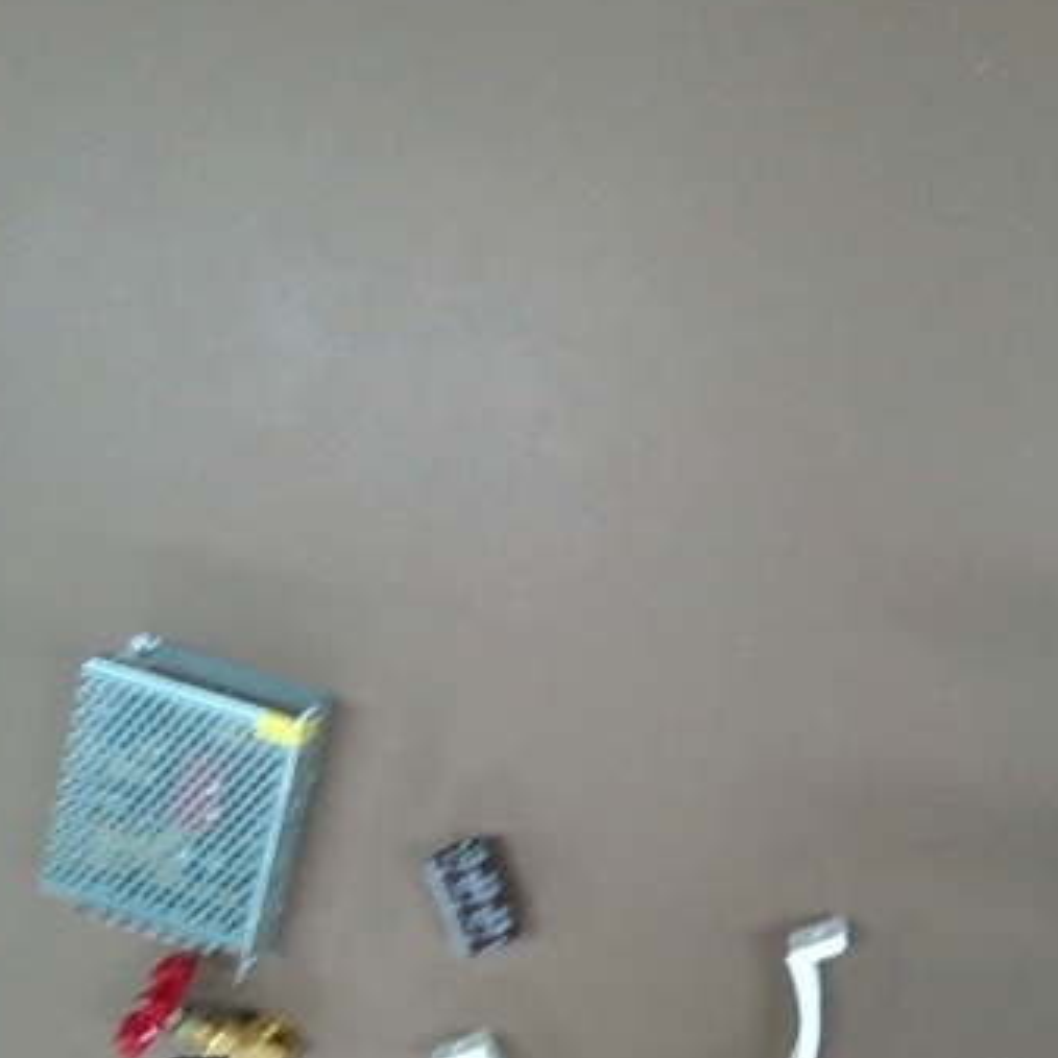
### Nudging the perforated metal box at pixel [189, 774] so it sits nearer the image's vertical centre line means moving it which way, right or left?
right

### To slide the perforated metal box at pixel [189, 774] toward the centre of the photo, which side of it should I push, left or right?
left

